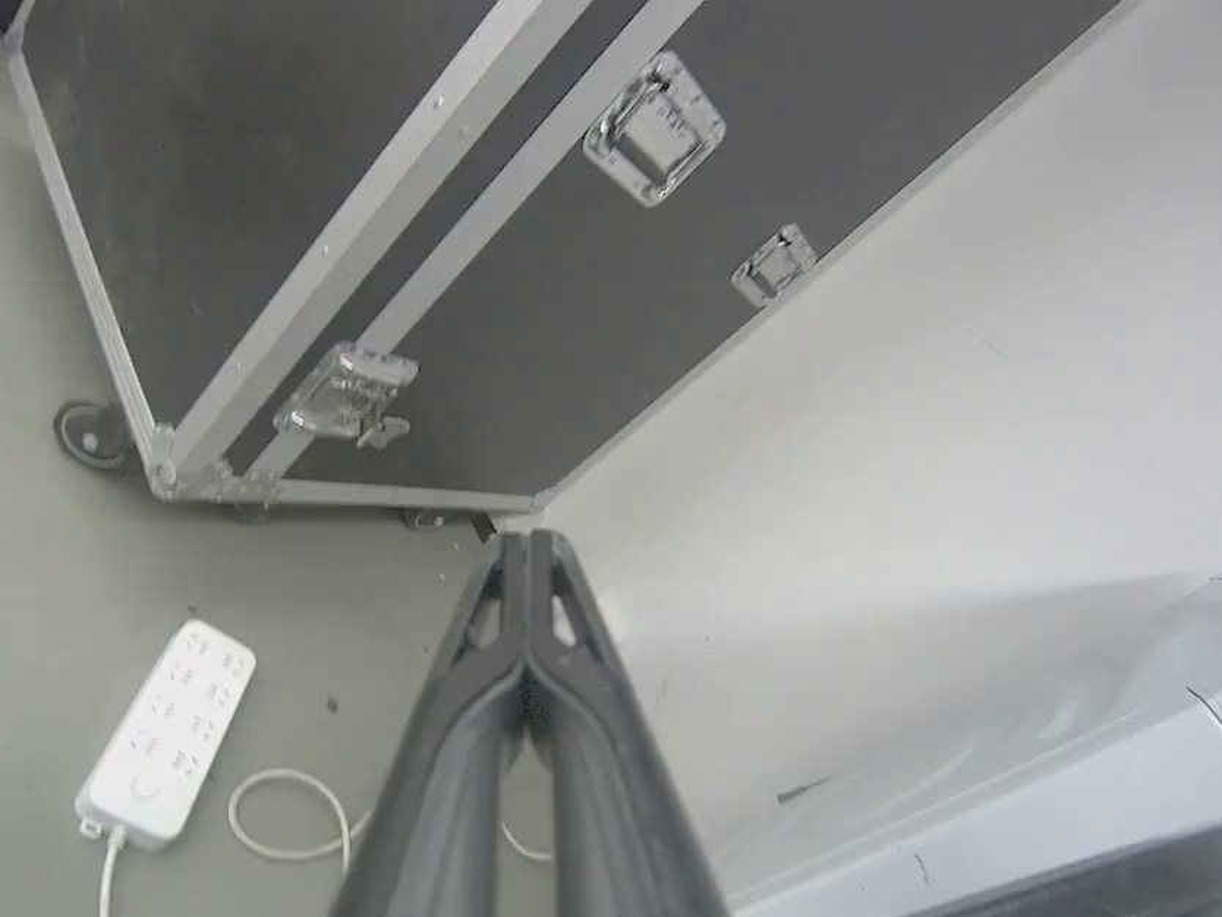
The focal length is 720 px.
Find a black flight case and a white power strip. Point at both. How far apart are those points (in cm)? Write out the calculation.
Black flight case: pixel (556, 295), depth ≈ 93.3 cm
White power strip: pixel (167, 733), depth ≈ 75.4 cm
Difference across the image ≈ 66.5 cm
Depth difference = 93.3 − 75.4 = 17.9 cm
Total distance = √(difference across the image² + depth difference²) = √(66.5² + 17.9²) = 68.9 cm
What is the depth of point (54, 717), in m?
0.71
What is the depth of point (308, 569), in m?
1.10
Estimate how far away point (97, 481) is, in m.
0.94
